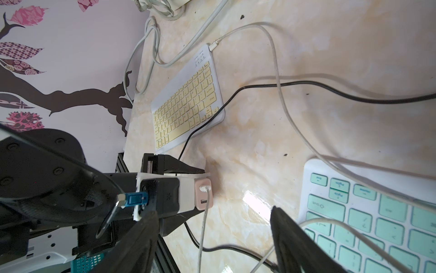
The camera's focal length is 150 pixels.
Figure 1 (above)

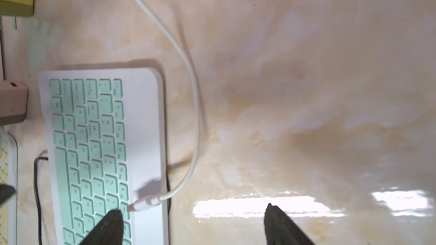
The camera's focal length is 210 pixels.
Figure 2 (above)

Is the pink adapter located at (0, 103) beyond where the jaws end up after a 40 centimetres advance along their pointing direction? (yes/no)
no
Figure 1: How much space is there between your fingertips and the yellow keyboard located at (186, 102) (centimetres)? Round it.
My estimate: 27 centimetres.
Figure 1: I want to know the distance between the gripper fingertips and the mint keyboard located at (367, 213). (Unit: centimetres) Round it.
About 14 centimetres straight-line.
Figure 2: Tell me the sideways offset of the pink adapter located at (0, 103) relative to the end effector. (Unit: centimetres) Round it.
Best guess: 22 centimetres to the left.
